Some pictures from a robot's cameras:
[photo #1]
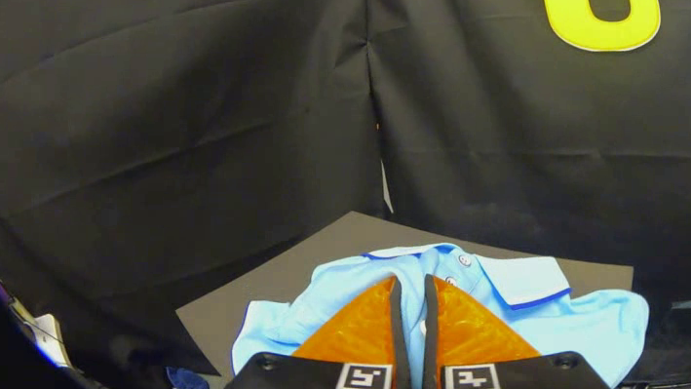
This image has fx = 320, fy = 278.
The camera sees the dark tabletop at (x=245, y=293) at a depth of 31.4 centimeters.
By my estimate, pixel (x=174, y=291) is 71.1 centimeters from the camera.
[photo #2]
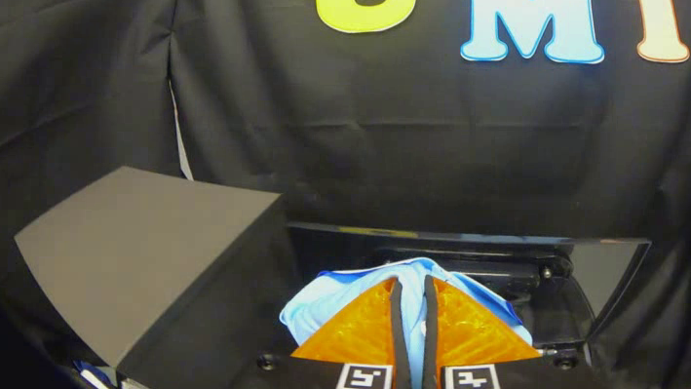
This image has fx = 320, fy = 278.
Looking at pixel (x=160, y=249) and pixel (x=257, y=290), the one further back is pixel (x=257, y=290).
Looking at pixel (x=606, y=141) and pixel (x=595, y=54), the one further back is pixel (x=606, y=141).
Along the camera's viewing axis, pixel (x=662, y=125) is 47.4 centimeters out.
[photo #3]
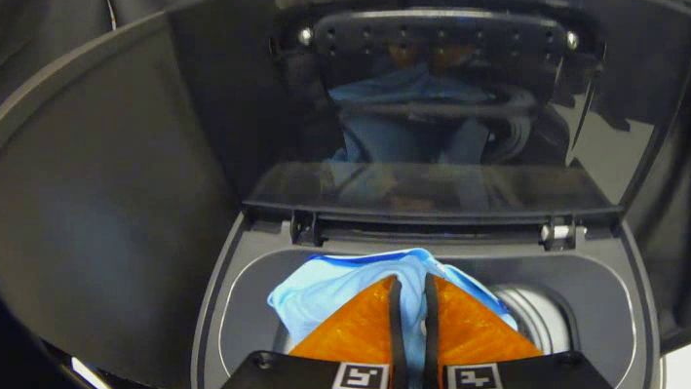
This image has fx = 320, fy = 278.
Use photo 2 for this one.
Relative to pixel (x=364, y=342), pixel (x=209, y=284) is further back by 15.4 centimeters.
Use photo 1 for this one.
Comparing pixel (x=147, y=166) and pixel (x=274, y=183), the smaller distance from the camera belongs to pixel (x=147, y=166).
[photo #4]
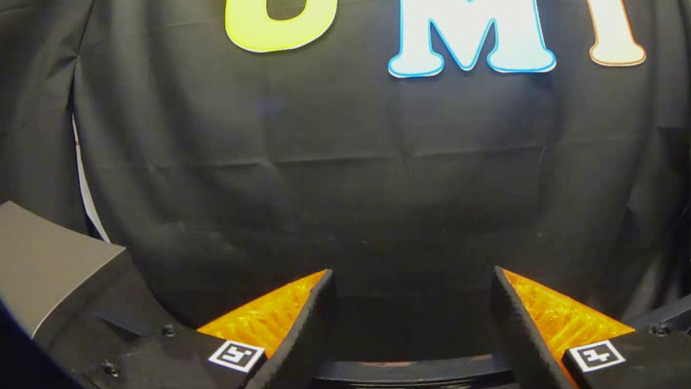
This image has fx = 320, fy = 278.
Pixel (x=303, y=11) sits 57.5 centimeters from the camera.
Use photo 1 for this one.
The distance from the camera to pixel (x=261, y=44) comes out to 67.4 centimeters.
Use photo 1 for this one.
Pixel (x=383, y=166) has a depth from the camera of 92.3 centimeters.
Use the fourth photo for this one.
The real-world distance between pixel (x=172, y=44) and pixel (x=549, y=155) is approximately 92.8 centimeters.
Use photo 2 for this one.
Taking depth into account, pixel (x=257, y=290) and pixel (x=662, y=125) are 91.9 centimeters apart.
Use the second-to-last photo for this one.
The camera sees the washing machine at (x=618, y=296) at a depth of 16.5 centimeters.
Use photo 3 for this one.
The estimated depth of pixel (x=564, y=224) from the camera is 21.4 centimeters.
